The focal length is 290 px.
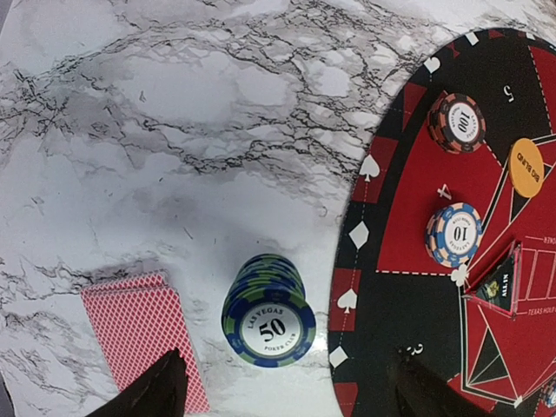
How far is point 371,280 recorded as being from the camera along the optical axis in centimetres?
17.8

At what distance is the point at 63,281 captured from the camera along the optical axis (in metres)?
0.166

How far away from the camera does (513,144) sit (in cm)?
18.0

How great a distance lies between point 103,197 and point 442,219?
0.710ft

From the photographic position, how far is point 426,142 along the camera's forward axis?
6.93 inches

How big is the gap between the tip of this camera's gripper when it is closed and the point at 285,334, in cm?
3.0

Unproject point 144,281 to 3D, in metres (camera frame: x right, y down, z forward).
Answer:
(-0.082, 0.039, 0.157)

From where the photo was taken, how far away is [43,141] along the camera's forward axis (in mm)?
158

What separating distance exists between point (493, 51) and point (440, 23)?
0.181ft

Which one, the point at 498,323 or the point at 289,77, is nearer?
the point at 289,77

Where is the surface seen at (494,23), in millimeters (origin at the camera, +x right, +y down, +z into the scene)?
(191, -173, 179)

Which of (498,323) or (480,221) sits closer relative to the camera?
(480,221)

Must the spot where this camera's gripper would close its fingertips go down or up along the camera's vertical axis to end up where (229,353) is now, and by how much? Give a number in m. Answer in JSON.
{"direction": "down", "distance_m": 0.039}

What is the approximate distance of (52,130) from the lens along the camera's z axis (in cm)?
15.8

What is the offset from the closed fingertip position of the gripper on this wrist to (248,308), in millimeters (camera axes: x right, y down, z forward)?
(-16, -13, 28)

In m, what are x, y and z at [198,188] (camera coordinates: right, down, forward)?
(-0.051, -0.016, 0.170)

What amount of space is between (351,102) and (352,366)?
0.176 m

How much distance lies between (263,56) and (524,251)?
254mm

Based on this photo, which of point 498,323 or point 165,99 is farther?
point 498,323

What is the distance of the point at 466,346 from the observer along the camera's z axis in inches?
7.46

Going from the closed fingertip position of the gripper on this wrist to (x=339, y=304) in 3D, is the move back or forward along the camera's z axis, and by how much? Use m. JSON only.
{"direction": "forward", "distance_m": 0.085}

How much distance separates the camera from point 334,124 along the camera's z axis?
0.174 m

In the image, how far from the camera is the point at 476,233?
0.169 m

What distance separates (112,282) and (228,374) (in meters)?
0.098

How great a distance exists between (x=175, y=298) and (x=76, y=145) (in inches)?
4.85
